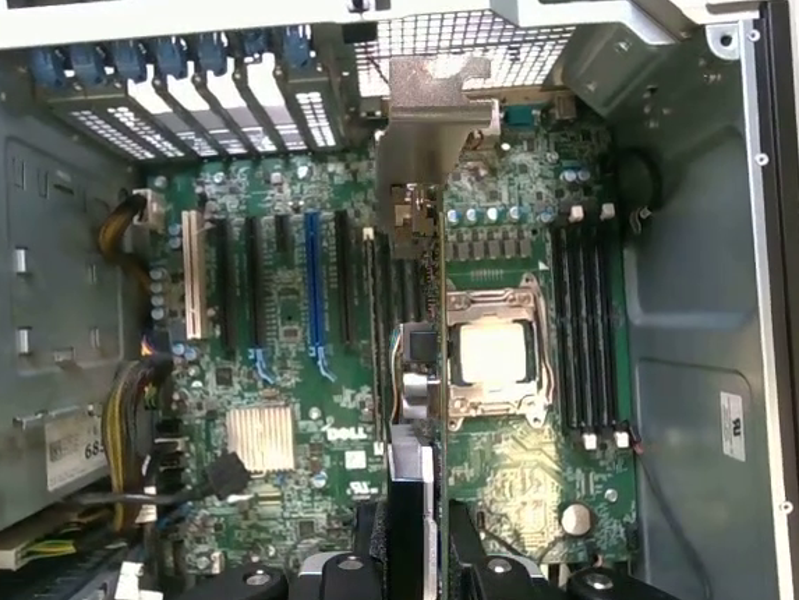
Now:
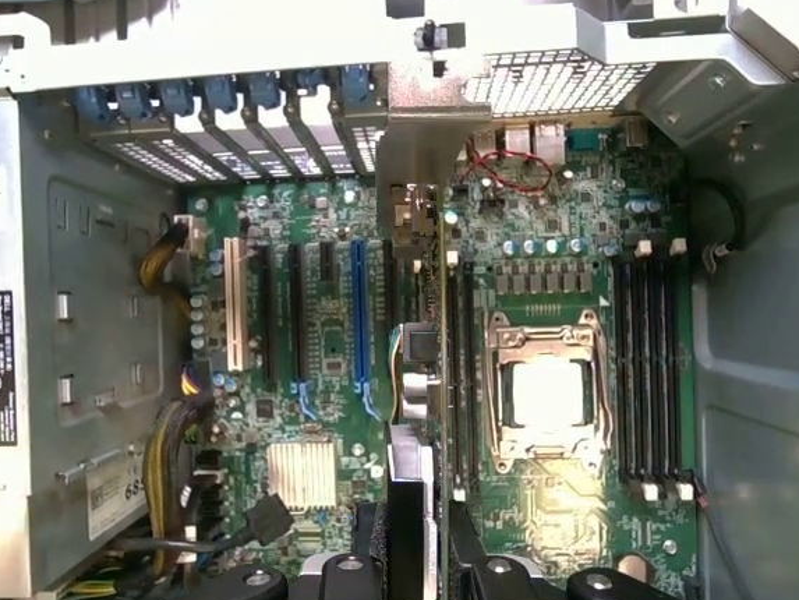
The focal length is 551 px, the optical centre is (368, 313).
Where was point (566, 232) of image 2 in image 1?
[506, 201]
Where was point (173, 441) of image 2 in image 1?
[131, 396]
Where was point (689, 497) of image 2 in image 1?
[625, 445]
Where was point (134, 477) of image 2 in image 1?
[94, 438]
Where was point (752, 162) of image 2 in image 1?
[664, 127]
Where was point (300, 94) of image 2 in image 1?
[247, 61]
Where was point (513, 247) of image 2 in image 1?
[457, 216]
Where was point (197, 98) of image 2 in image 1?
[150, 65]
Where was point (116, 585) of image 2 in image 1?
[76, 544]
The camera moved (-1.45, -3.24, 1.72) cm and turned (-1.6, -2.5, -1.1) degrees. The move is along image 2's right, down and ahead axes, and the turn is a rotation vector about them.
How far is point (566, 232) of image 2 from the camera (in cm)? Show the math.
Same point in image 1: (506, 201)
Lens distortion: small
Corrected for the turn = (506, 201) rotated by (1.6, 2.5, 1.1) degrees = (535, 186)
Shift in y = 186 - 232 = -46 px
Pixels from centre = 186 - 313 = -127 px
Depth = (focal length * move down - pixels from centre * move ahead) / shift = (551 * (-3.24) - (-127) * 1.72) / (-46) = (-1785.24 - (-218.44)) / (-46) = -1566.8 / (-46) = 34.1 cm
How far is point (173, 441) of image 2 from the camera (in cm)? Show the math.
Same point in image 1: (131, 396)
Lens distortion: small
Corrected for the turn = (131, 396) rotated by (1.6, 2.5, 1.1) degrees = (158, 375)
Shift in y = 375 - 441 = -66 px
Pixels from centre = 375 - 313 = 62 px
Depth = (focal length * move down - pixels from centre * move ahead) / shift = (551 * (-3.24) - 62 * 1.72) / (-66) = (-1785.24 - 106.64) / (-66) = -1891.88 / (-66) = 28.7 cm
